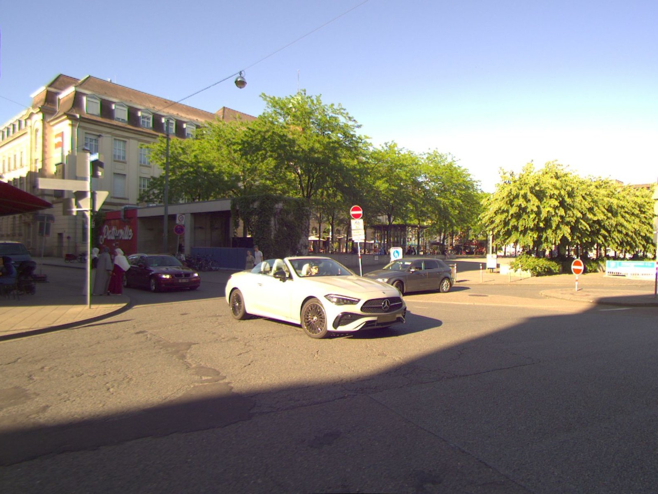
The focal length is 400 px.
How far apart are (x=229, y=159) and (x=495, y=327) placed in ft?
124

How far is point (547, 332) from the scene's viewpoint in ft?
24.1

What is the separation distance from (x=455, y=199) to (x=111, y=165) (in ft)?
153

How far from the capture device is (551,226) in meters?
25.1

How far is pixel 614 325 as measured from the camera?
26.7 ft

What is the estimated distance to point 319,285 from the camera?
6.97m

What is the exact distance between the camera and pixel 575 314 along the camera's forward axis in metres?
9.64

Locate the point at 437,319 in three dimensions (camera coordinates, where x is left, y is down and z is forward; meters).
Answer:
(-2.36, 1.51, 8.63)

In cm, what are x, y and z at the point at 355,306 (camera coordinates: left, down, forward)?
(-44, 95, 665)

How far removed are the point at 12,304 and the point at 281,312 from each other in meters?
8.19

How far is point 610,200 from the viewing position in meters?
31.3

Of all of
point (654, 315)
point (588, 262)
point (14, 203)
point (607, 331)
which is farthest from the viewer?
point (588, 262)

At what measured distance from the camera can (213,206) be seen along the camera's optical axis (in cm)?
3049

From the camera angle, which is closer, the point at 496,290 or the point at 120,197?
the point at 496,290

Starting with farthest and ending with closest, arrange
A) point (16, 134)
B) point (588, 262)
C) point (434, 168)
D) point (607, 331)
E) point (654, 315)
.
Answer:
point (16, 134)
point (434, 168)
point (588, 262)
point (654, 315)
point (607, 331)

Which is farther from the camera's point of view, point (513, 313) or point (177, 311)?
point (177, 311)

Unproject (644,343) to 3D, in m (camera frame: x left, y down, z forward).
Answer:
(-5.25, 1.55, 6.39)

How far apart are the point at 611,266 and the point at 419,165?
25.0 m

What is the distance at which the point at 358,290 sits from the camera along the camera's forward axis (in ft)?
22.4

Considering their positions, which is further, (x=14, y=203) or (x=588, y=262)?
(x=588, y=262)

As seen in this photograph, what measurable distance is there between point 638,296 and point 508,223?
43.0ft

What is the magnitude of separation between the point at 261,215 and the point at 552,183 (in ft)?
61.4

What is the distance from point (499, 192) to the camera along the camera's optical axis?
2513 cm
